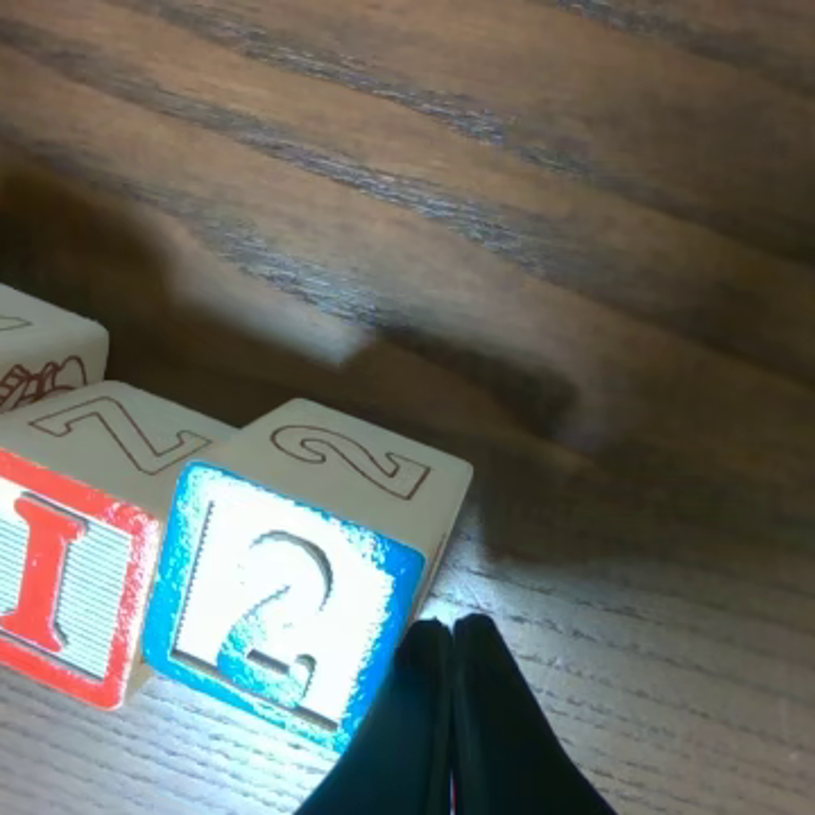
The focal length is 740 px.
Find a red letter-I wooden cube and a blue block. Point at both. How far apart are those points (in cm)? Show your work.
Red letter-I wooden cube: pixel (64, 472), depth ≈ 8.8 cm
Blue block: pixel (284, 592), depth ≈ 8.4 cm
Offset across the image ≈ 3.0 cm
Depth offset = 8.8 - 8.4 = 0.4 cm
Straight-line distance = √(offset across the image² + depth offset²) = √(3.0² + 0.4²) = 3.0 cm
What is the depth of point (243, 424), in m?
0.112
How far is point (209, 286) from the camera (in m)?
0.108
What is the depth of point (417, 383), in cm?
10.5
